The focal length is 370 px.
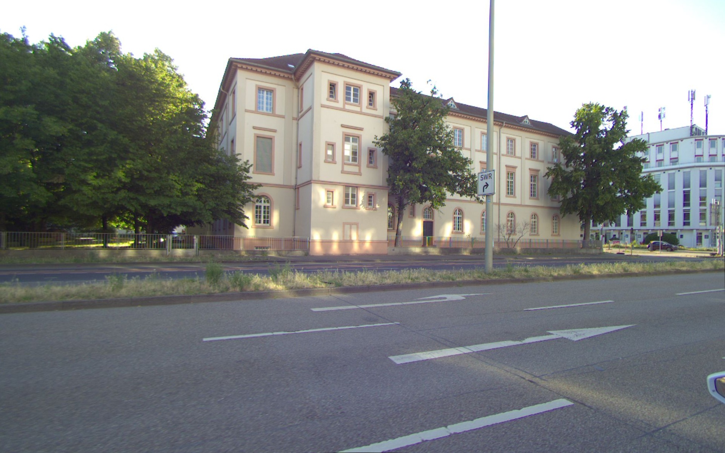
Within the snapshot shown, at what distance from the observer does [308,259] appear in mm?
21313

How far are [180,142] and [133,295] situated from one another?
15.2 metres

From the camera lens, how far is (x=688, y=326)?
623 centimetres

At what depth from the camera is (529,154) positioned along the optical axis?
134ft

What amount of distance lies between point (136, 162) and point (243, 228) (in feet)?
29.4

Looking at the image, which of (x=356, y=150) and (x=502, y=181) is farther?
(x=502, y=181)

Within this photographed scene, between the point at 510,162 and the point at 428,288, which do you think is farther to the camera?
the point at 510,162

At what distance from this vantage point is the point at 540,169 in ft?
135

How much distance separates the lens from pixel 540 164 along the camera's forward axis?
136 feet

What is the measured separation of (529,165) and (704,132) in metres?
60.5

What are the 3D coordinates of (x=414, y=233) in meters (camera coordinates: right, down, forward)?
(4.41, 0.35, 33.43)

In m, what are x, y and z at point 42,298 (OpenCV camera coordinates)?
(-5.49, 1.14, 6.32)

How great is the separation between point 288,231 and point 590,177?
31427mm

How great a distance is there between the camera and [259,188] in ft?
87.7

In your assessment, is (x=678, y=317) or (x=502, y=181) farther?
(x=502, y=181)

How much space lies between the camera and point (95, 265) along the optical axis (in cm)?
1554

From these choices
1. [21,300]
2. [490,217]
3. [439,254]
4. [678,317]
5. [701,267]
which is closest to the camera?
[21,300]

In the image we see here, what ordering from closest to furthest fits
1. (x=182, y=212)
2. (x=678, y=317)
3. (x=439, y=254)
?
(x=678, y=317), (x=182, y=212), (x=439, y=254)

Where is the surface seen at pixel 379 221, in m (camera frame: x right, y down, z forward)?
(1.03, -0.52, 26.92)

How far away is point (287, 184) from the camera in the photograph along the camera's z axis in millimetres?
27576

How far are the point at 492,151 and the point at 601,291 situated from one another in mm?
30460

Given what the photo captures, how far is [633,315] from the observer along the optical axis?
23.0 ft

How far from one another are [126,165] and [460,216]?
90.0ft
